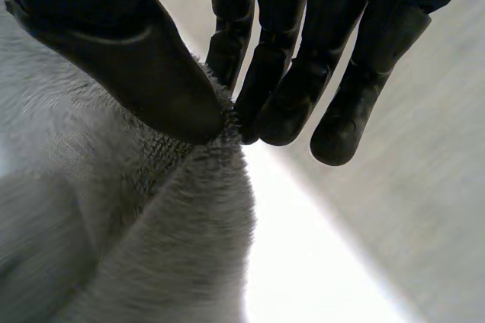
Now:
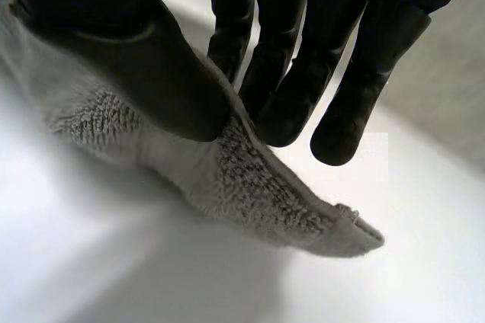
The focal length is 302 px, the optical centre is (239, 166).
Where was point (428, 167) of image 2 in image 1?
[352, 313]
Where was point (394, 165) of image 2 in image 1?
[317, 308]
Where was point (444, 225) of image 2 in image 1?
out of view
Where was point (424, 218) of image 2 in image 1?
out of view
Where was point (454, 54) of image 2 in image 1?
[398, 204]
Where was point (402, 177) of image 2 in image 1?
out of view
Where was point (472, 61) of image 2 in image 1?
[412, 216]
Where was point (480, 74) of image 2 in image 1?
[417, 230]
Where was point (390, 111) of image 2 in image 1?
[333, 237]
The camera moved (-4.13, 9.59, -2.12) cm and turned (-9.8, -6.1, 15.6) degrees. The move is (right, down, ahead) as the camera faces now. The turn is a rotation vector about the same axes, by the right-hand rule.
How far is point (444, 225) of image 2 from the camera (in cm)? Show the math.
In image 1: out of view, so can't triangulate
Depth ≈ 43.8 cm
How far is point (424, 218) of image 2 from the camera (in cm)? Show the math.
In image 1: out of view, so can't triangulate
Depth ≈ 43.5 cm
